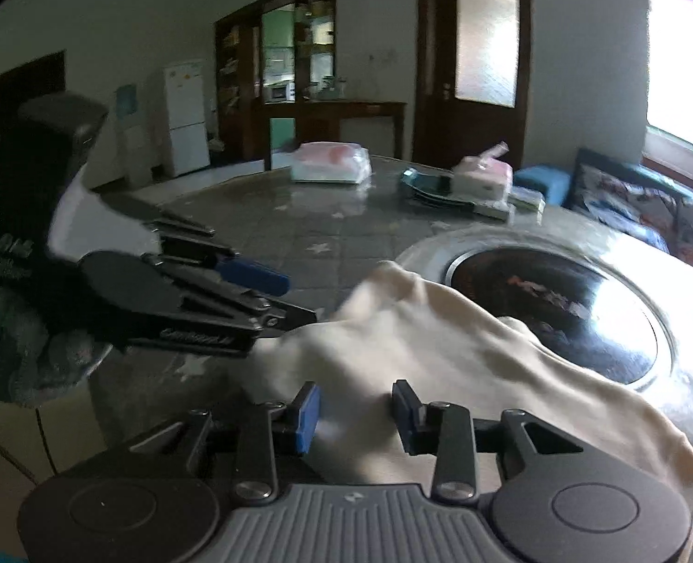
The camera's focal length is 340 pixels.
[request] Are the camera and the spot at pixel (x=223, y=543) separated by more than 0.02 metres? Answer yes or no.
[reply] Yes.
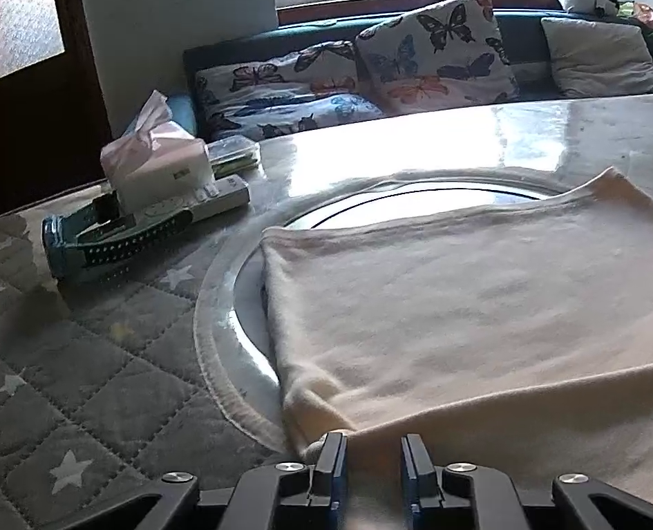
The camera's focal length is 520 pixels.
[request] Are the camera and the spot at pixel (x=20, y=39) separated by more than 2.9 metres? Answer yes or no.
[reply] No.
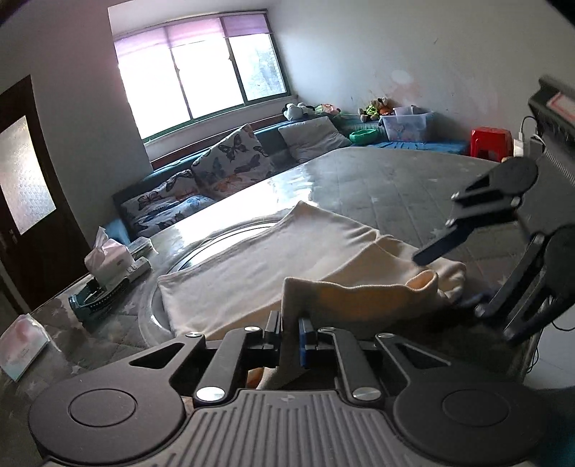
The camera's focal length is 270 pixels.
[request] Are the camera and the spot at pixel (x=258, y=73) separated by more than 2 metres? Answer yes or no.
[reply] Yes.
